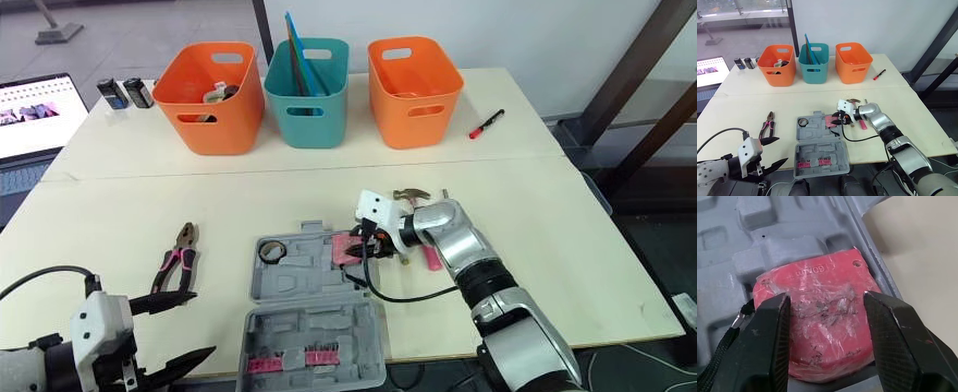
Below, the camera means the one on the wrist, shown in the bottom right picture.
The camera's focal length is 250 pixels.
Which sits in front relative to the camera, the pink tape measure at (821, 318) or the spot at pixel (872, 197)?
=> the pink tape measure at (821, 318)
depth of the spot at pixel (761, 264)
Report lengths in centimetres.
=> ~12.7 centimetres
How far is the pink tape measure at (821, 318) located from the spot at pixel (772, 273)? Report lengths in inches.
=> ~1.4 inches
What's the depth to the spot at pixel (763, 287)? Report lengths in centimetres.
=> ~11.2 centimetres
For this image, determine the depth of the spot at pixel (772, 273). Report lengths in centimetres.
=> ~11.7 centimetres
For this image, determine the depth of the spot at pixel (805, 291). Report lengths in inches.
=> ~4.3 inches
